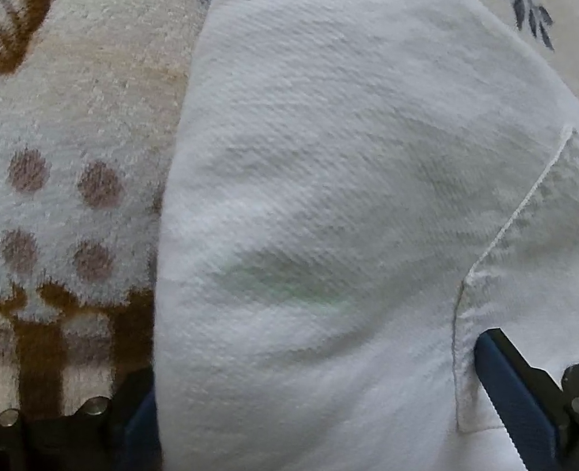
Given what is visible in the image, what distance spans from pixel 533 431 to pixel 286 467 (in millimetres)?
71

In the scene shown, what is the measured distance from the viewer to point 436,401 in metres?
0.103

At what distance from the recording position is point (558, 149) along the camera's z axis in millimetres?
111

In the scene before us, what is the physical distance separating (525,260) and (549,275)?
0.95 inches

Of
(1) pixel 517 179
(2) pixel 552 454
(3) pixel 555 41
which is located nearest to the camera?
(2) pixel 552 454

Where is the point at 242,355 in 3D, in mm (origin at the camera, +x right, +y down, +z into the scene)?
(-11, 27, 77)

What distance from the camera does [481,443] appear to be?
114 millimetres

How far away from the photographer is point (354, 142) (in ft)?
0.272

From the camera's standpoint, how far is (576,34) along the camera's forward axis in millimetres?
153

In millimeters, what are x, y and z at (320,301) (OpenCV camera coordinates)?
(7, 16, 83)

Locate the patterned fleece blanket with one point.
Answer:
[18, 116]

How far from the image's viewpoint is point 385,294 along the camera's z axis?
0.299 feet

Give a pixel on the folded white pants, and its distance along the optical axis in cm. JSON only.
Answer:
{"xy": [364, 214], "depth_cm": 8.5}

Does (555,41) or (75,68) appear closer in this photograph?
(75,68)

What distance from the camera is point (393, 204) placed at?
89 mm

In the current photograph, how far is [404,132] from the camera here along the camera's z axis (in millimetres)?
87

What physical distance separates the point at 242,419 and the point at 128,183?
7.1 cm

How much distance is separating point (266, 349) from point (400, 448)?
64 mm

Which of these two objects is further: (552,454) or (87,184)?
(87,184)
